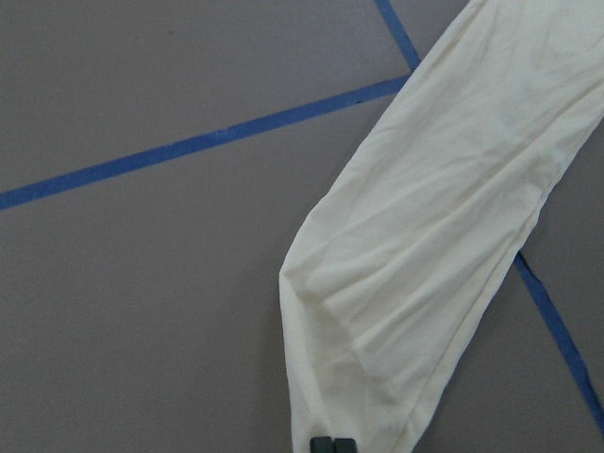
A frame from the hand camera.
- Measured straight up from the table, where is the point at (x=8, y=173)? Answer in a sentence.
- It's 0.0cm up.
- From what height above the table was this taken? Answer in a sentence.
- The camera is at 23.3cm.
